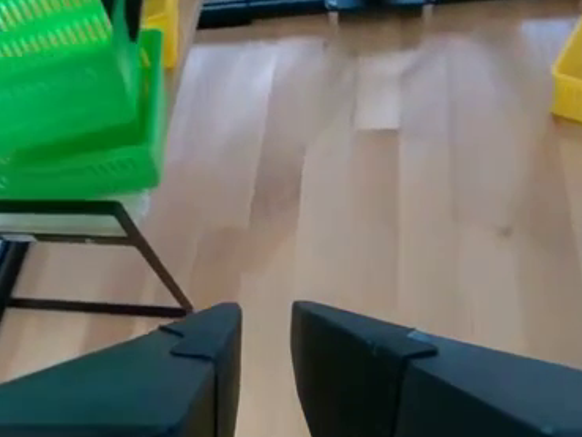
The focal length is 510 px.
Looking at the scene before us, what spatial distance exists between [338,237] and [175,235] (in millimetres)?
163

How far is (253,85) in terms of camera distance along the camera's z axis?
2.025ft

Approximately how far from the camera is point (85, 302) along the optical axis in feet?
1.585

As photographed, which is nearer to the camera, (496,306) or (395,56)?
(496,306)

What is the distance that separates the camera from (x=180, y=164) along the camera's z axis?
22.19 inches

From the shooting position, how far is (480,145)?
544 millimetres

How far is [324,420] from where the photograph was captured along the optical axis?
8.6 centimetres

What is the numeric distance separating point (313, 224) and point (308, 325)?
0.412m

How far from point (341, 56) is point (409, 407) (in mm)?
608

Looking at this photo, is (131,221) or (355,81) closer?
(131,221)

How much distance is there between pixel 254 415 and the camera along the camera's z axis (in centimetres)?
41.4

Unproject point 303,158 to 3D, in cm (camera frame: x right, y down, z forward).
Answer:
(1.1, -6.3, 55.3)

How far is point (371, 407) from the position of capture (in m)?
0.066

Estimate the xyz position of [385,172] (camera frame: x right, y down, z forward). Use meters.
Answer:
(0.092, -0.045, 0.535)

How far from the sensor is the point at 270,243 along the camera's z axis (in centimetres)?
50.1

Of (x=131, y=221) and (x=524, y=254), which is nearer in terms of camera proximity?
(x=131, y=221)

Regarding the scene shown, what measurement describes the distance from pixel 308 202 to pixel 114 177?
23.5cm

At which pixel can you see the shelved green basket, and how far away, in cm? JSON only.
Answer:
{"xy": [62, 164], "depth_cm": 31.8}
